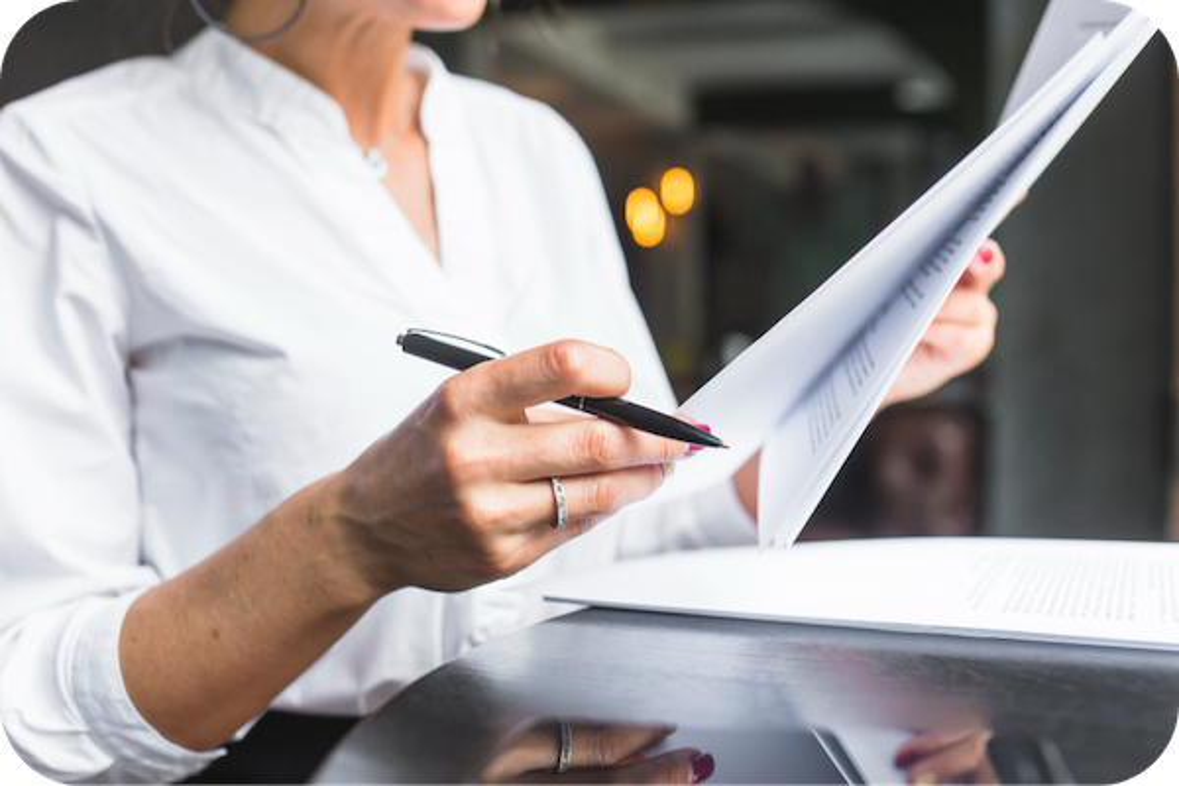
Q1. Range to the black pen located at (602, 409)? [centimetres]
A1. 48.0 centimetres.

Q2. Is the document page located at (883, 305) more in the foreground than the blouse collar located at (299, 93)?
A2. Yep.

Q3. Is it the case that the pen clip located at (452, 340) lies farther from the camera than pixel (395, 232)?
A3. Nope.

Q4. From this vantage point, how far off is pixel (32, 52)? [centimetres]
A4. 79.2 centimetres.

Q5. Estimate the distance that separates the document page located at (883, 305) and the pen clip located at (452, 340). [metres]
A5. 0.186 metres.

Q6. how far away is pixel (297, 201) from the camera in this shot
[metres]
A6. 0.735 metres.

